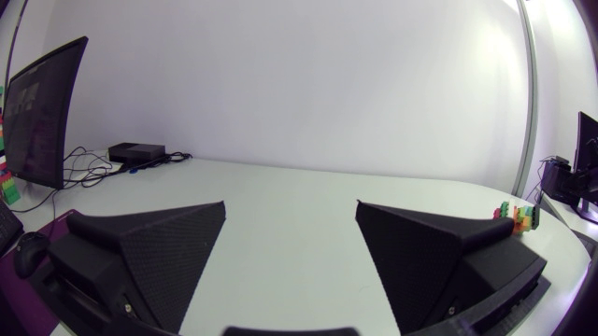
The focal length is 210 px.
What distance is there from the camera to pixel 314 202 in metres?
0.536

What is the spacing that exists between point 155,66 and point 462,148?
4.737ft

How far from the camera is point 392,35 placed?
2.176 ft

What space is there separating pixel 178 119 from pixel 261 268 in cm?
71.5

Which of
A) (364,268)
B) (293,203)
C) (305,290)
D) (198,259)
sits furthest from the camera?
(293,203)

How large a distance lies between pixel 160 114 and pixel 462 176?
143.8 cm

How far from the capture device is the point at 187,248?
69 millimetres

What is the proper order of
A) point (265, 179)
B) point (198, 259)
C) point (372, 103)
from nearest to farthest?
point (198, 259) < point (265, 179) < point (372, 103)

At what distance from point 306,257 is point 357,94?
603mm

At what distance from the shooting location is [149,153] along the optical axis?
63.6cm

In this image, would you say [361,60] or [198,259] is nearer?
[198,259]

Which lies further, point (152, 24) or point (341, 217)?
point (152, 24)

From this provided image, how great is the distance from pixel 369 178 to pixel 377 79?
1.214 ft

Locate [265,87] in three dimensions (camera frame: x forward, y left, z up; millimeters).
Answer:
(741, 84, 234)

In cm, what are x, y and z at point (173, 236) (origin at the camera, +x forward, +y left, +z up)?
(6.2, 4.0, -2.9)

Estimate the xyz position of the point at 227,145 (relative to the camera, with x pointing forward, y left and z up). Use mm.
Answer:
(802, 239, 27)

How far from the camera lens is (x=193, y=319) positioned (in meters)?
0.174

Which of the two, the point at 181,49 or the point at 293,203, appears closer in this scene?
the point at 293,203

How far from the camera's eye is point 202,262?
0.080 meters

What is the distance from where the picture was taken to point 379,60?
694 millimetres

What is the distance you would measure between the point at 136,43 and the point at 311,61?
2.660ft

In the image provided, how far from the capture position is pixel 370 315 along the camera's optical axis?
0.657 feet

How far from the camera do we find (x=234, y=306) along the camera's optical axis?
21.0cm
